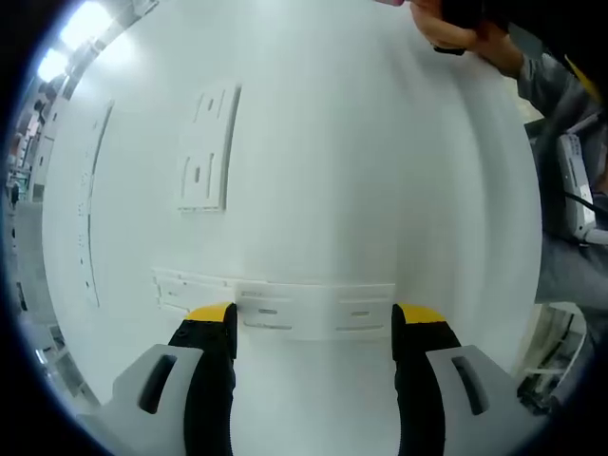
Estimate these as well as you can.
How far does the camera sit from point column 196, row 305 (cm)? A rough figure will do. approximately 14 centimeters
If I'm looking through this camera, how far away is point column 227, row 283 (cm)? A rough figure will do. approximately 14 centimeters
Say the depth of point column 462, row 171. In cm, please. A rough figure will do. approximately 13 centimeters
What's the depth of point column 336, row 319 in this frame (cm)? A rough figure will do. approximately 13 centimeters
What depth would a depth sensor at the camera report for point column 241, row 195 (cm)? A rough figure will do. approximately 14 centimeters
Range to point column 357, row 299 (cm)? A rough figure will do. approximately 13 centimeters
